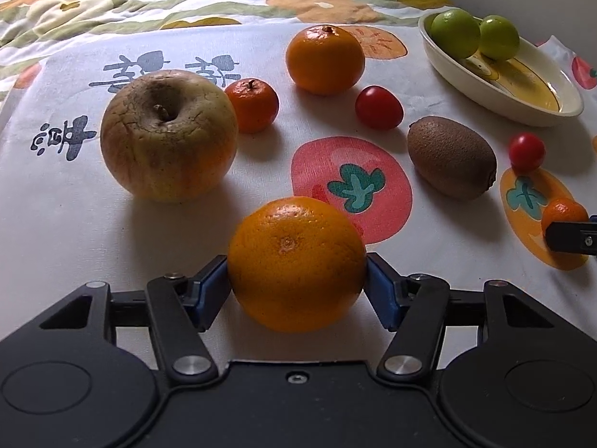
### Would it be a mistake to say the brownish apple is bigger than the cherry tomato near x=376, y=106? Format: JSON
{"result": "no"}

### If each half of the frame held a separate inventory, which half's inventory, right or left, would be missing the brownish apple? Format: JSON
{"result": "right"}

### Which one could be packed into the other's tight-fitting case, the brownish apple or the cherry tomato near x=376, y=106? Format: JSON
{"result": "the cherry tomato"}

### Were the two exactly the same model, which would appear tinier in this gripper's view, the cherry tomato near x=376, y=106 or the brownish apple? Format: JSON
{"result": "the cherry tomato"}

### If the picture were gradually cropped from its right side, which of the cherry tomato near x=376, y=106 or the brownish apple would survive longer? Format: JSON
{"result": "the brownish apple"}

